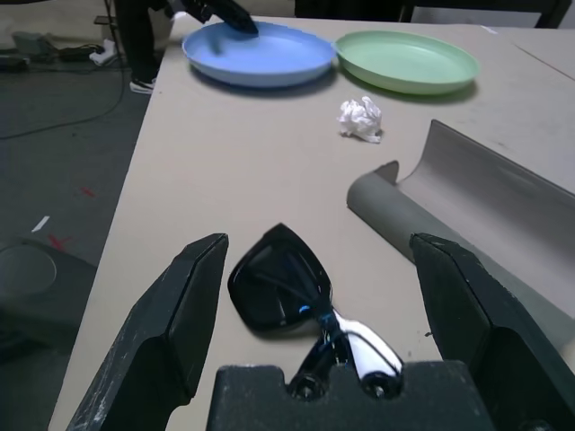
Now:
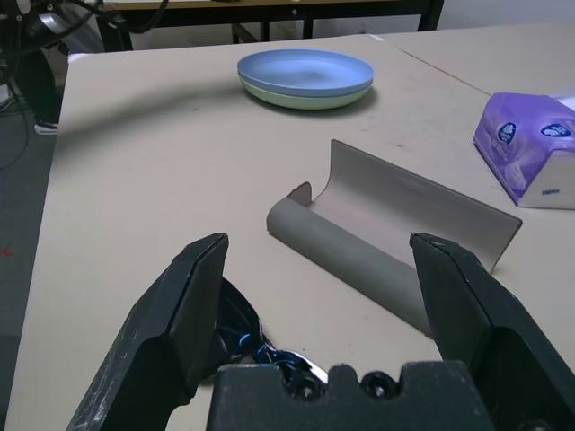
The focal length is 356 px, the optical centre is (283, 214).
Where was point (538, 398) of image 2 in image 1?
on the gripper
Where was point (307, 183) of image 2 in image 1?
[396, 162]
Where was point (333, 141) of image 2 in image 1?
[434, 122]
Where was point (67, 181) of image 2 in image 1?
[164, 126]
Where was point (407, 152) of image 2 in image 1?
[507, 151]
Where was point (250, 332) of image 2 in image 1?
[319, 294]
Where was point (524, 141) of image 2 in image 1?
out of view
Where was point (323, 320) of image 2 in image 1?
[395, 299]
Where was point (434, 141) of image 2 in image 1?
[541, 144]
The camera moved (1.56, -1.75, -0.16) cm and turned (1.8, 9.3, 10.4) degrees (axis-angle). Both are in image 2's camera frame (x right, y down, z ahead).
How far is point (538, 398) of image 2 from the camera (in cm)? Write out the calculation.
Same point in image 1: it moves with the camera, so can't triangulate
Estimated depth ≈ 6.7 cm
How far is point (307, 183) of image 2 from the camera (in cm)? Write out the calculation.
Same point in image 1: (396, 162)
Lens distortion: small
Without the rotation = (396, 162) rotated by (-1.8, -9.3, -10.4) degrees = (325, 161)
Shift in y = 161 - 183 = -22 px
Pixels from centre = 161 - 214 = -53 px
Depth = (focal length * move down - pixels from centre * move ahead) / shift = (356 * (-1.75) - (-53) * (-0.16)) / (-22) = (-623 - 8.48) / (-22) = -631.48 / (-22) = 28.7 cm
